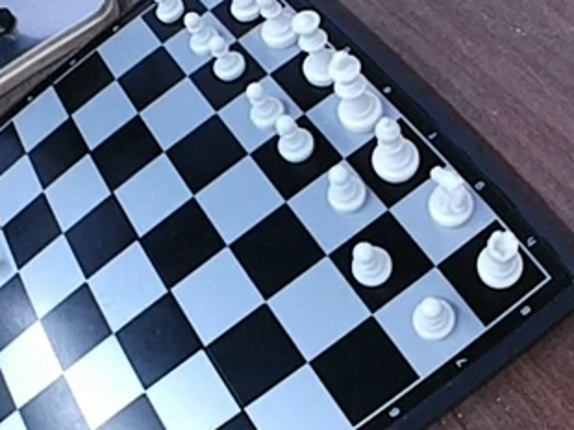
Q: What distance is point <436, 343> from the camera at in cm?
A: It's roughly 23.0 cm from the lens.
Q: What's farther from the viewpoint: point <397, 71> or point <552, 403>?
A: It would be point <397, 71>.
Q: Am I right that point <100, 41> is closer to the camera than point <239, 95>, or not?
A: nope
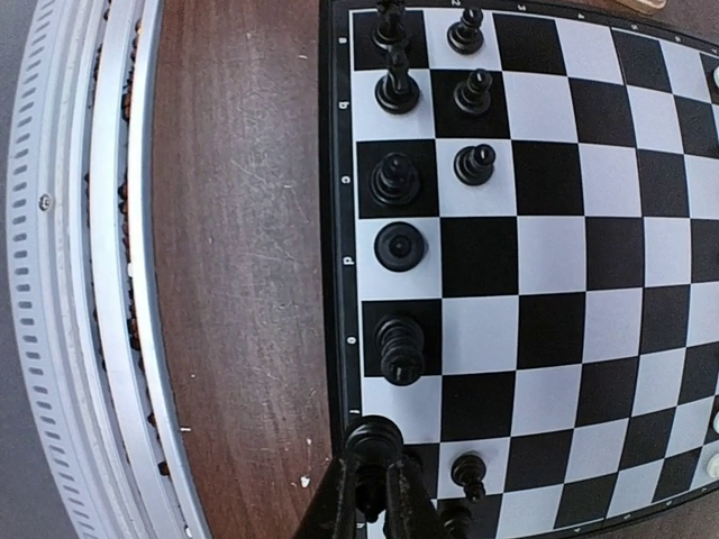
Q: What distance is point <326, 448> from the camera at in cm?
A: It's roughly 17.0 cm from the lens.
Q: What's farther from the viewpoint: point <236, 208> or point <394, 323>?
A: It would be point <236, 208>.
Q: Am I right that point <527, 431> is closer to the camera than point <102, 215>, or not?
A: yep
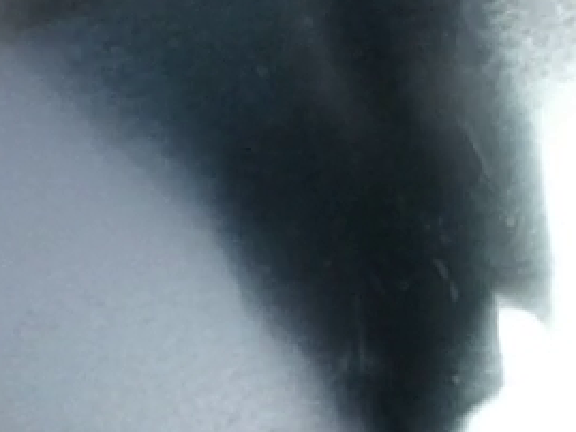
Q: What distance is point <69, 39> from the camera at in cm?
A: It's roughly 9.2 cm from the lens.
